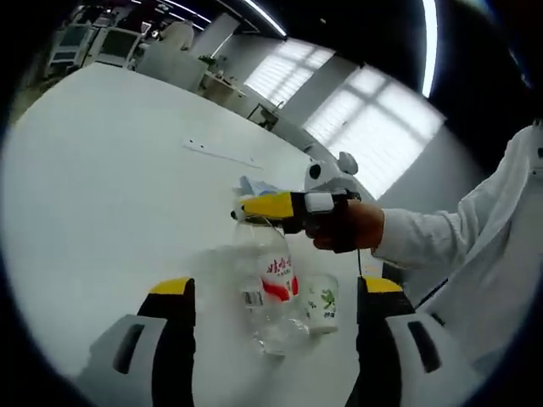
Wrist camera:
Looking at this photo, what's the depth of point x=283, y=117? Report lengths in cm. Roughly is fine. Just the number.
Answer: 309
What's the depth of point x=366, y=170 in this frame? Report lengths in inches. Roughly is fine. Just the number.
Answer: 90
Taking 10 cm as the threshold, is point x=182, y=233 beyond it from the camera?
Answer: yes
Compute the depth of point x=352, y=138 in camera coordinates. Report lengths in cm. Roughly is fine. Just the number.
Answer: 240
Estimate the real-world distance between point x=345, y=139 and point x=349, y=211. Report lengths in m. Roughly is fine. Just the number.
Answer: 2.61
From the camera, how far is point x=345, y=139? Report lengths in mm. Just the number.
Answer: 2463
